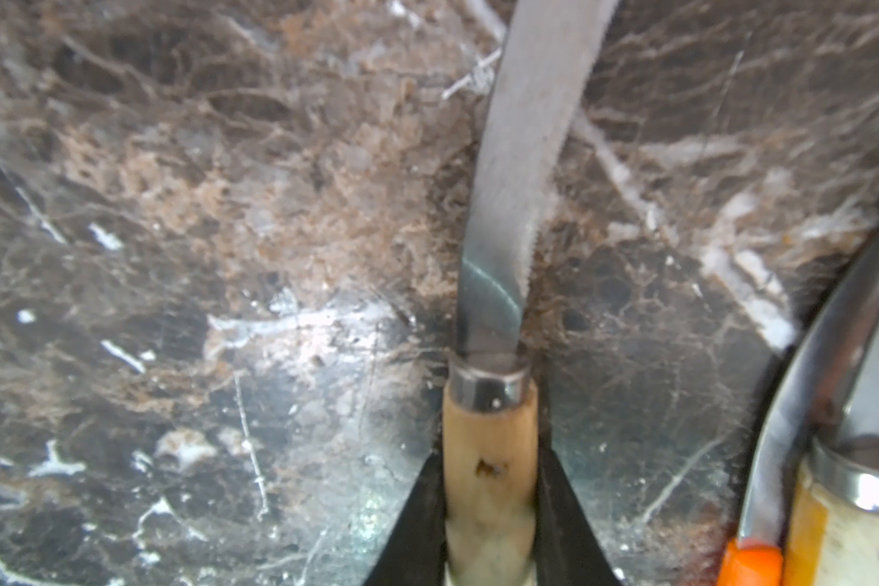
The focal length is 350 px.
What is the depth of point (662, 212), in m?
0.08
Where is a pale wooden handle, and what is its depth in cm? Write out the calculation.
Position in the image: (491, 443)
Edges: (444, 484), (535, 484)
Size in the image = 535 - 444 = 91 px
True size ~ 1.9 cm
Distance = focal length * true size / size in the image = 350 * 1.9 / 91 = 7.3 cm
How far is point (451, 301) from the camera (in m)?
0.08
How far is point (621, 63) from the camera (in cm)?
6.7
